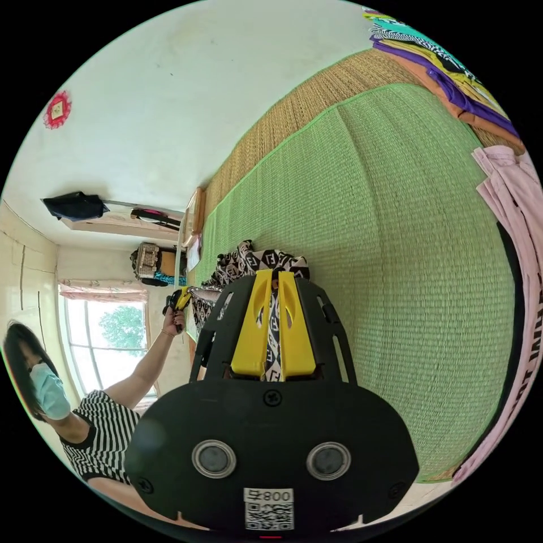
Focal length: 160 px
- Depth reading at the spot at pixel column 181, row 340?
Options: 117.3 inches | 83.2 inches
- 117.3 inches
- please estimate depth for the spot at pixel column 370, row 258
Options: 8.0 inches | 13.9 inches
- 8.0 inches
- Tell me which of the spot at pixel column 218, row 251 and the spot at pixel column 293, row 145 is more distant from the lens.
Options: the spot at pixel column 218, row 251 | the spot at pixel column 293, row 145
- the spot at pixel column 218, row 251
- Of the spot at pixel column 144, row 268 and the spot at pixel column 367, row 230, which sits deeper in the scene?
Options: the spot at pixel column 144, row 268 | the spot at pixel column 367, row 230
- the spot at pixel column 144, row 268
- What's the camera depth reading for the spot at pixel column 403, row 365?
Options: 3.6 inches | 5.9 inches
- 5.9 inches
